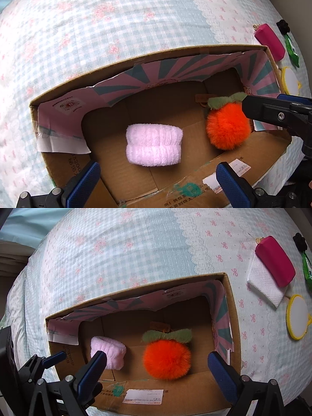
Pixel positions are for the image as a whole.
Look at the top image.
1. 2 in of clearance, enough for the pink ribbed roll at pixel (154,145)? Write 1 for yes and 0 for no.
0
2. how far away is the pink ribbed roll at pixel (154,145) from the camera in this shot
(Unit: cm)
Estimated at 15.6 cm.
